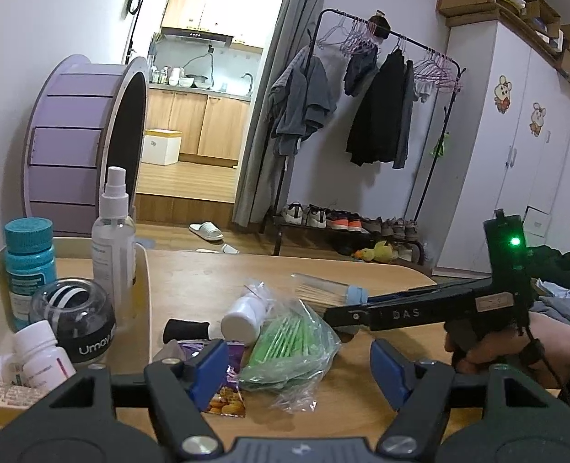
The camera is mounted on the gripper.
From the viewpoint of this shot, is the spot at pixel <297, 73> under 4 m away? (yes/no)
yes
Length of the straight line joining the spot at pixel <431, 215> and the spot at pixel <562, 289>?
1.18 m
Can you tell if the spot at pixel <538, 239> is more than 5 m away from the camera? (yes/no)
no
